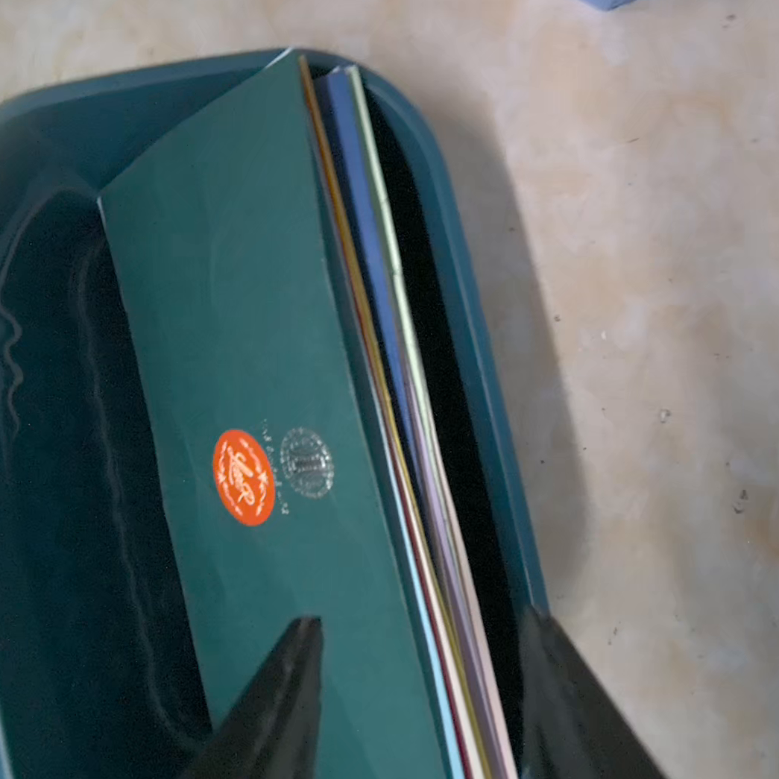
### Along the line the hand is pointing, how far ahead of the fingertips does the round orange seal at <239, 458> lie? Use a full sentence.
The approach-axis offset between the TCP and the round orange seal at <239, 458> is 6.9 cm.

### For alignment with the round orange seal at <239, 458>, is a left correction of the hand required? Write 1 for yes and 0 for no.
1

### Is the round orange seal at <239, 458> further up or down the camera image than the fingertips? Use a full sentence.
The round orange seal at <239, 458> is further up in the camera image.

